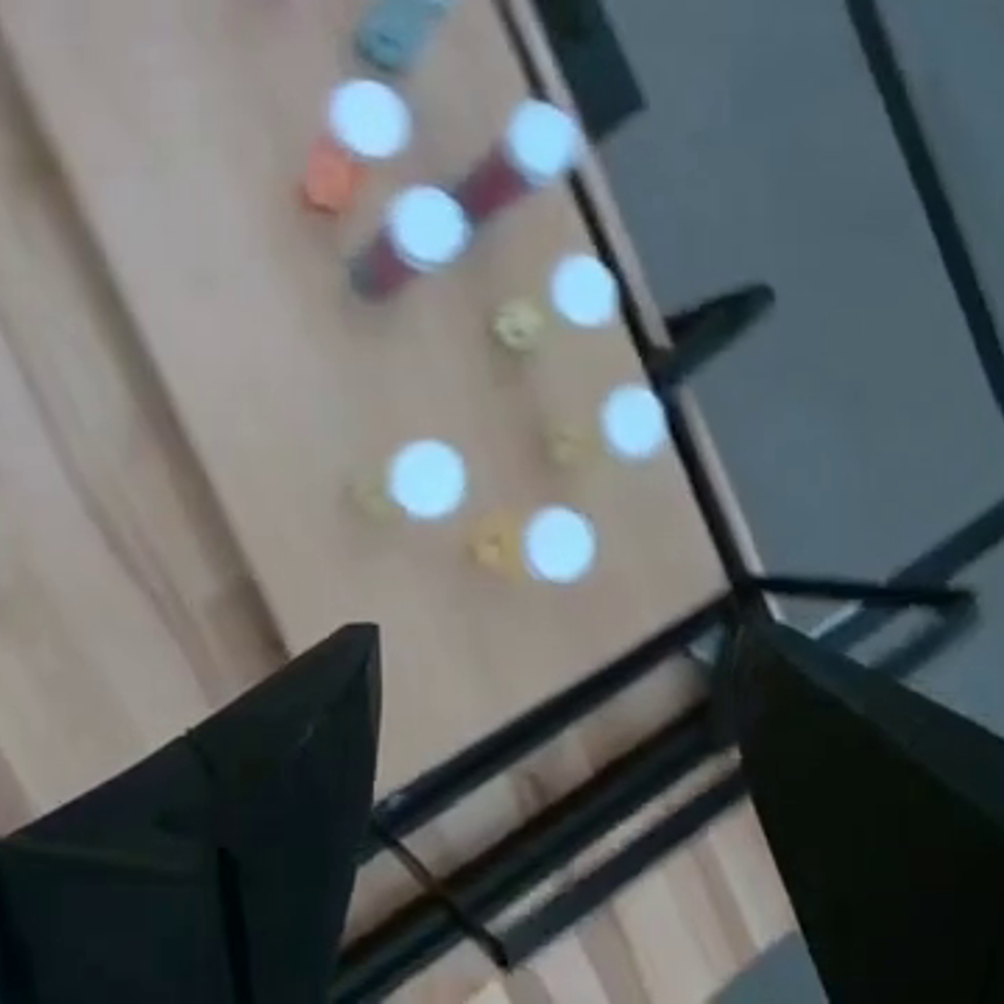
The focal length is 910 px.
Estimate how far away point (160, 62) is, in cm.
33.3
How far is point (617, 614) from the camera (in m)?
0.40
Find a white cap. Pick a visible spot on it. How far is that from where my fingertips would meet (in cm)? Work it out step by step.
Where the fingertips would meet: at (562, 660), depth ≈ 10.9 cm
White cap: at (559, 531), depth ≈ 32.1 cm
Ahead = object depth - fingertip depth = 32.1 - 10.9 = 21.2 cm
Right of the fingertips ≈ 1.9 cm
Down from the fingertips ≈ -1.0 cm
Distance = √(ahead² + right² + down²) = √(21.2² + 1.9² + (-1.0)²) = 21.3 cm
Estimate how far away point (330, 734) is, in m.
0.08
